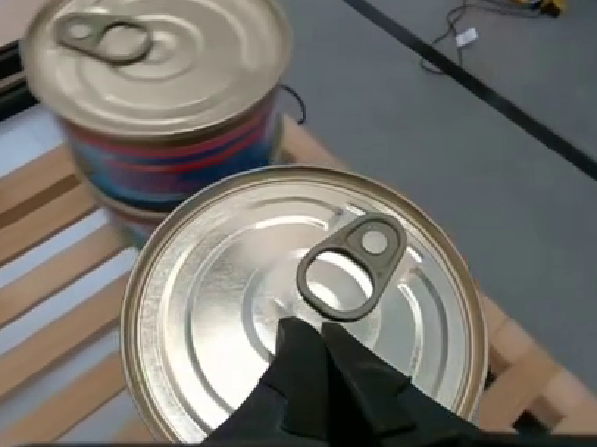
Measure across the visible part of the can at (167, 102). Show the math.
Real size ≈ 7.3 cm
Edges: (44, 102), (275, 102)
Apparent size = 275 - 44 = 231 px
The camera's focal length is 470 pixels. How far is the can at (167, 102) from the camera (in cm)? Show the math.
Distance = focal length * real size / apparent size = 470 * 7.3 / 231 = 14.9 cm
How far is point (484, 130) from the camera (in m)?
1.627
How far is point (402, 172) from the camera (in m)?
1.516
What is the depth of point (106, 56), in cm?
15.3
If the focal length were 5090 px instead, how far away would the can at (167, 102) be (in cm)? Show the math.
Distance = focal length * real size / apparent size = 5090 * 7.3 / 231 = 160.9 cm
